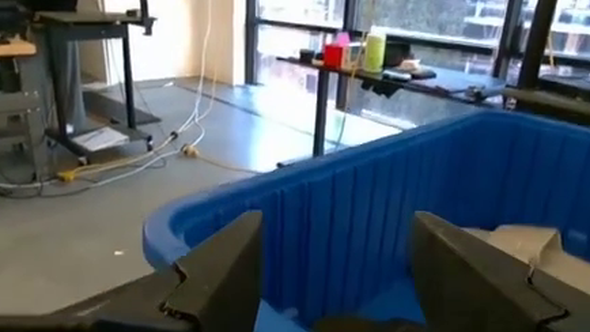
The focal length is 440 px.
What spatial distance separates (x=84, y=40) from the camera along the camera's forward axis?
113.42 inches

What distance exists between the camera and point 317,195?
391mm

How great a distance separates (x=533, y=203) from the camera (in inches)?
24.68

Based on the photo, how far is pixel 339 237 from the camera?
43.2cm

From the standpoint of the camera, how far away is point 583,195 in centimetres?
57.9

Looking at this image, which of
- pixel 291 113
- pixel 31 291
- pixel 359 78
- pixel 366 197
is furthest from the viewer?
pixel 291 113

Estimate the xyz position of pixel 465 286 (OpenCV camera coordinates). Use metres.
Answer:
(0.030, 0.021, 0.076)

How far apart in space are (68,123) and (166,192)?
43.86 inches

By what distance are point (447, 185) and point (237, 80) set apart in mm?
5309

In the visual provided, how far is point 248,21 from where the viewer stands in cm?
559.4

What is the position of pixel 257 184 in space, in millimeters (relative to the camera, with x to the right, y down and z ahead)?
(-29, 14, 347)

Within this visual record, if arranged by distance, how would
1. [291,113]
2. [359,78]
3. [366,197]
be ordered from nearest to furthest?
[366,197] < [359,78] < [291,113]

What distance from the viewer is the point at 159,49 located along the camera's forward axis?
545.7cm

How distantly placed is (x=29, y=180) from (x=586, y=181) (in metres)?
2.887

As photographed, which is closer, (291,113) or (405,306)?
(405,306)

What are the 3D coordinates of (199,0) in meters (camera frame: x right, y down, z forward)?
(-1.239, -2.138, 5.639)

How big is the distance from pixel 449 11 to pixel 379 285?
11.853 ft

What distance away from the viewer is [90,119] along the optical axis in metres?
3.667

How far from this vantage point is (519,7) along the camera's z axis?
3117 millimetres

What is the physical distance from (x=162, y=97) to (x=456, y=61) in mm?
3053

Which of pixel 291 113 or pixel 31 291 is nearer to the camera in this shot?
pixel 31 291

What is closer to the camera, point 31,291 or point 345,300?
point 345,300

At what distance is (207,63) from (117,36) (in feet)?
9.686
